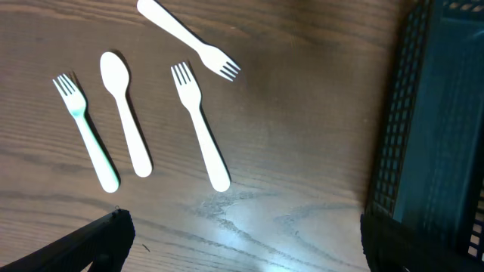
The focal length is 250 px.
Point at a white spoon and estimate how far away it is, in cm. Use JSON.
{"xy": [115, 74], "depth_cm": 31.0}
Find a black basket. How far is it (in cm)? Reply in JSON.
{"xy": [426, 187], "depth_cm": 27.7}
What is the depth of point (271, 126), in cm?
29.7
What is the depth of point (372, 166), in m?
0.287
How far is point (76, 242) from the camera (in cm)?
6.7
